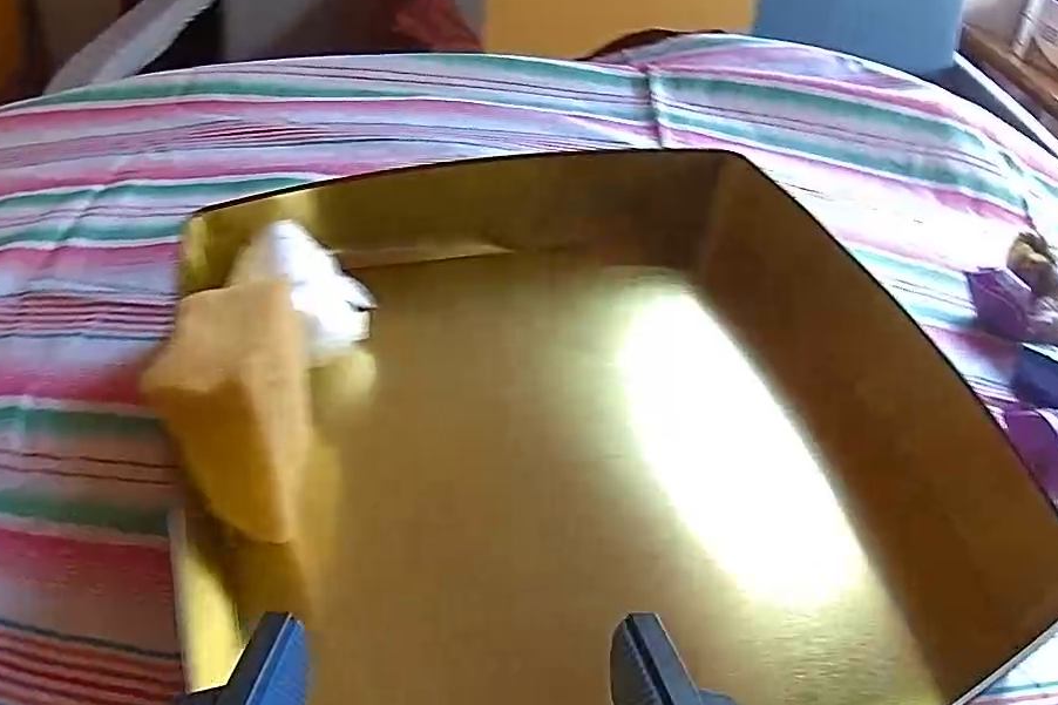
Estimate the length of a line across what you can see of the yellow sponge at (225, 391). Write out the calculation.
Physical size ≈ 7.6 cm
Endpoints: (218, 289), (235, 529)
Size in the image = √((235 - 218)² + (529 - 289)²) = 241 px
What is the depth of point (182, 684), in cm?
20.2
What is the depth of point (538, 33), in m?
0.875
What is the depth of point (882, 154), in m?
0.458
